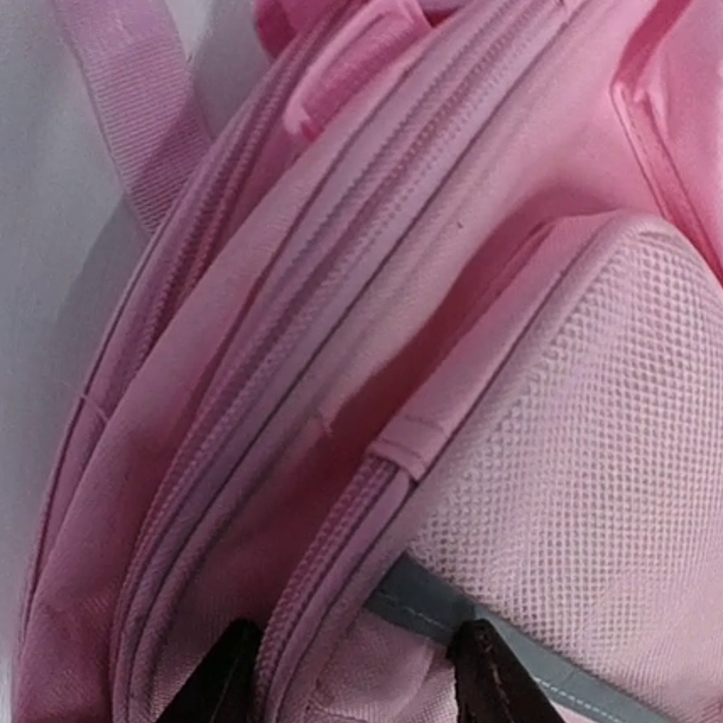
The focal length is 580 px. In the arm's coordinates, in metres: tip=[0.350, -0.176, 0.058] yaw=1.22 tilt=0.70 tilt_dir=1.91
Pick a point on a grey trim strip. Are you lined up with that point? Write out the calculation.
Grey trim strip: pixel (433, 605)
Where the gripper would land, going straight down: (369, 640)
Error right in the image ≈ 0.003 m
Error up in the image ≈ 0.011 m
Image right, in the arm's axes = (cos(yaw), sin(yaw)) = (cos(1.22), sin(1.22)) = (0.344, 0.939)
Image up, in the arm's axes = (-sin(yaw), cos(yaw)) = (-0.939, 0.344)
Move = error right × image right + error up × image up = 0.003 × (0.344, 0.939) + 0.011 × (-0.939, 0.344) = (-0.009, 0.007) m
Goal = tip + move = (0.350, -0.176) + (-0.009, 0.007) = (0.341, -0.169) m
Length of the move = √((-0.009)² + 0.007²) = 0.011 m
Lined up (within 0.02 m)? 0.011 < 0.02, so yes
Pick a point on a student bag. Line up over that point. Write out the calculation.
Student bag: pixel (517, 293)
Where the gripper would land, going straight down: (369, 640)
Error right in the image ≈ 0.016 m
Error up in the image ≈ 0.060 m
Image right, in the arm's axes = (cos(yaw), sin(yaw)) = (cos(1.22), sin(1.22)) = (0.344, 0.939)
Image up, in the arm's axes = (-sin(yaw), cos(yaw)) = (-0.939, 0.344)
Move = error right × image right + error up × image up = 0.016 × (0.344, 0.939) + 0.060 × (-0.939, 0.344) = (-0.051, 0.036) m
Goal = tip + move = (0.350, -0.176) + (-0.051, 0.036) = (0.299, -0.140) m
Length of the move = √((-0.051)² + 0.036²) = 0.062 m
Lined up before the move (within 0.02 m)? 0.062 ≥ 0.02, so no
